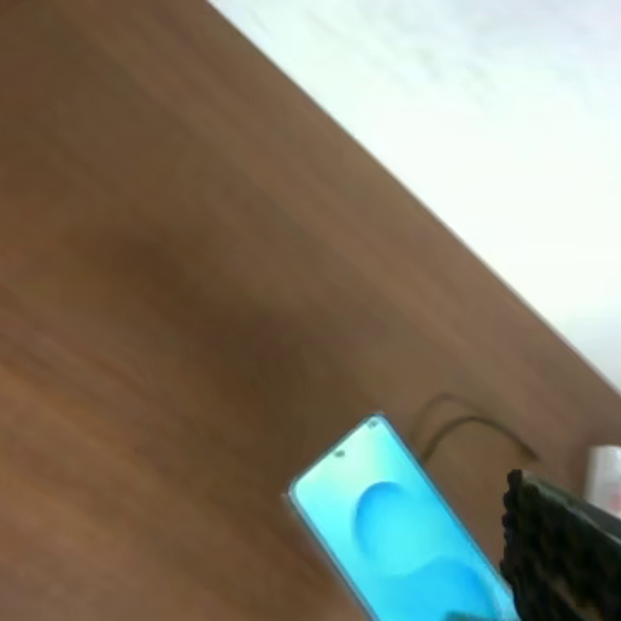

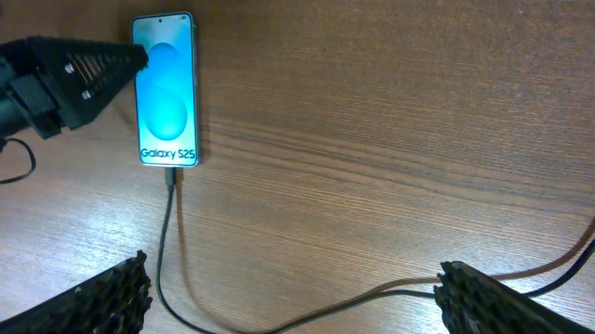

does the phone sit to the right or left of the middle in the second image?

left

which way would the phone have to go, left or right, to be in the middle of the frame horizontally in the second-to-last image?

left

